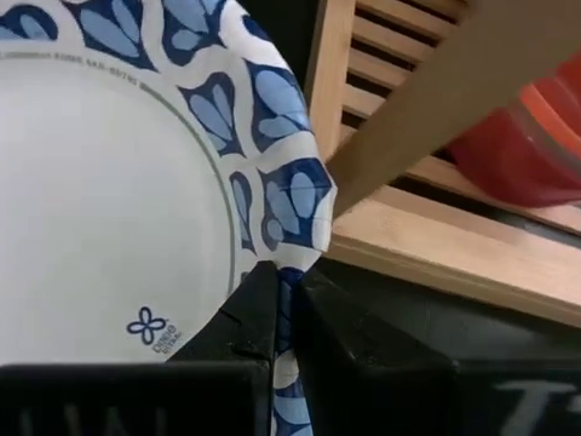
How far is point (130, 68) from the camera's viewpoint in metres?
0.124

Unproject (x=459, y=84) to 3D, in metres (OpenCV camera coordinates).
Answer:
(0.030, -0.024, 0.072)

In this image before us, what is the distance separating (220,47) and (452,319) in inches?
5.51

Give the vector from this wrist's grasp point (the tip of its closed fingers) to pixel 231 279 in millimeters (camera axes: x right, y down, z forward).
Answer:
(-19, 3, 18)

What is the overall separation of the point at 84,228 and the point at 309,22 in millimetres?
158

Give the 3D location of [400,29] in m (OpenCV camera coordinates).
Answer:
(0.061, -0.105, 0.225)

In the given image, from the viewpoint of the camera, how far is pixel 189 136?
0.130 m

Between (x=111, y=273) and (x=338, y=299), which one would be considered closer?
(x=338, y=299)

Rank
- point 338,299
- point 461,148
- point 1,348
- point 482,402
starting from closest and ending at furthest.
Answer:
point 482,402 → point 338,299 → point 1,348 → point 461,148

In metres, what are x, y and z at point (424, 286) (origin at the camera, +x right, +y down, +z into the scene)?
(0.056, 0.029, 0.171)

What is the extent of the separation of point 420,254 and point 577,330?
0.092 m

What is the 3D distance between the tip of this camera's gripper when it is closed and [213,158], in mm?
49

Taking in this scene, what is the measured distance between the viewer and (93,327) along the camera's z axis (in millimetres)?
118

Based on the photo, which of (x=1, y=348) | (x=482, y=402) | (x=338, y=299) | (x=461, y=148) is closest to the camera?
(x=482, y=402)

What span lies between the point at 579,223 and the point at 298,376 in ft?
0.595

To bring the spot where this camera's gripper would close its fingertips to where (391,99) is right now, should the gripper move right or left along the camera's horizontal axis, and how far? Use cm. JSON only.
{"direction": "right", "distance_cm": 2.2}

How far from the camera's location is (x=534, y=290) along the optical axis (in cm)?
17.5

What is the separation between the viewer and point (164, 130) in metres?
0.131

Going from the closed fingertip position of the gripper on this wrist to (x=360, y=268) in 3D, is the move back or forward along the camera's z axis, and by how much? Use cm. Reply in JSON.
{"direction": "forward", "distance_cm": 5.4}

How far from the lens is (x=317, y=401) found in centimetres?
7.8

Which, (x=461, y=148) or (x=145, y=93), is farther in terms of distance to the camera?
(x=461, y=148)

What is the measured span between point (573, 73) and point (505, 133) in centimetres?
10.0

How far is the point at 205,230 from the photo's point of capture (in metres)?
0.132

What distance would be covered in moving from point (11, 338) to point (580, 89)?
0.293 m

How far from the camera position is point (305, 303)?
0.275 feet

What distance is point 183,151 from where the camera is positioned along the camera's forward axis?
0.432ft

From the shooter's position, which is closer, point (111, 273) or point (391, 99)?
point (391, 99)
